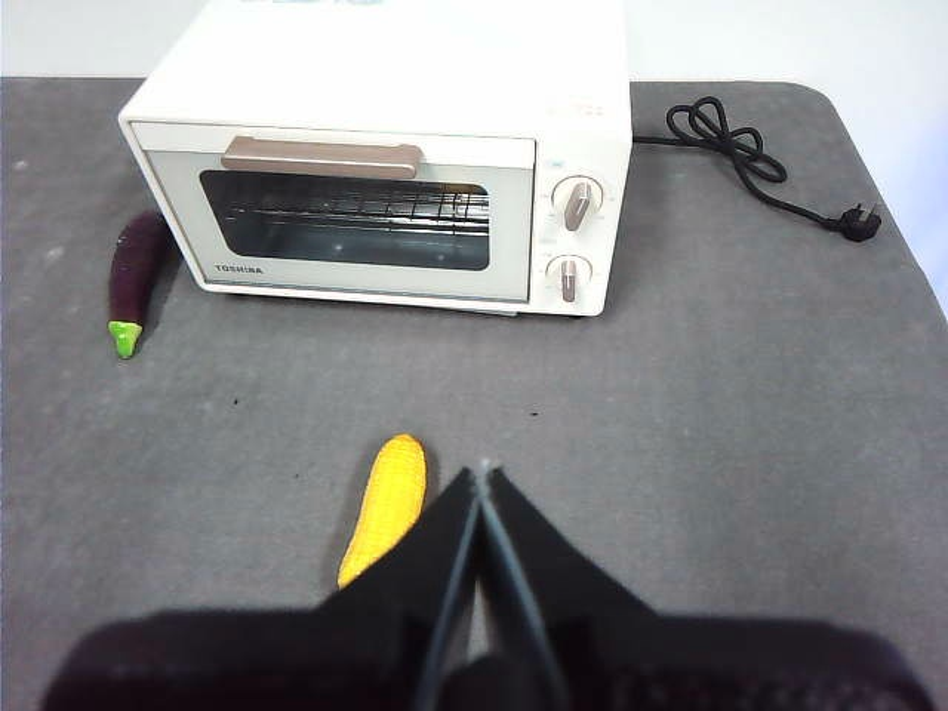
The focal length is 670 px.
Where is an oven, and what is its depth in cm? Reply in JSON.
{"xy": [388, 160], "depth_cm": 45.1}
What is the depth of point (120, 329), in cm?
57.7
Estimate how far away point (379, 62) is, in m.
0.51
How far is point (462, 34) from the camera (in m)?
0.54
